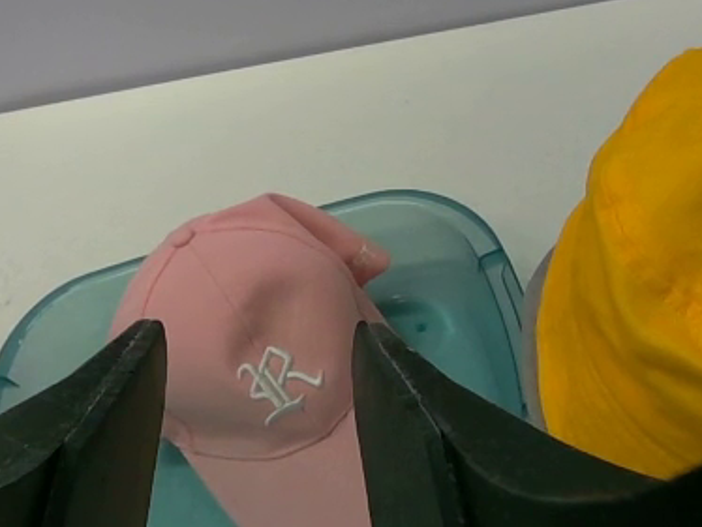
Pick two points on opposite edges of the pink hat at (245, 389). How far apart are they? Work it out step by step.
Actual span ≈ 20.5 cm
Edge pixels: (240, 525), (254, 199)
Apparent span = √((254 - 240)² + (525 - 199)²) = 326 px
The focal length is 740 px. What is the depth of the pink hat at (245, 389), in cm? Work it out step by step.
Distance = focal length × actual span / apparent span = 740 × 20.5 / 326 = 46.5 cm
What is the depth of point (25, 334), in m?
0.55
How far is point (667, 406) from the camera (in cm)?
25.6
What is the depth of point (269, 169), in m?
0.68
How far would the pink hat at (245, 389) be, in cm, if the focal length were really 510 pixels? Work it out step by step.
Distance = focal length × actual span / apparent span = 510 × 20.5 / 326 = 32.1 cm
